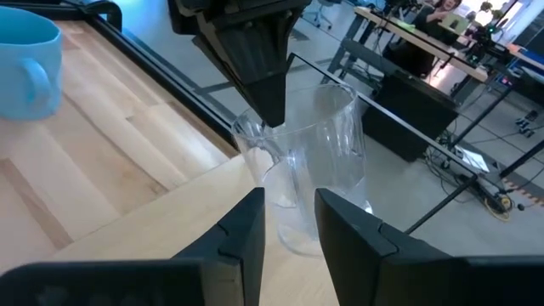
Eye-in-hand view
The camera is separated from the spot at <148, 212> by 10in.
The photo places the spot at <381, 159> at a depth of 90in.
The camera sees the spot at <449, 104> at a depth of 82in.
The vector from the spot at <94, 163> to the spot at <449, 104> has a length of 93in.
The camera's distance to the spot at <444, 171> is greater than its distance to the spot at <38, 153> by 86in.
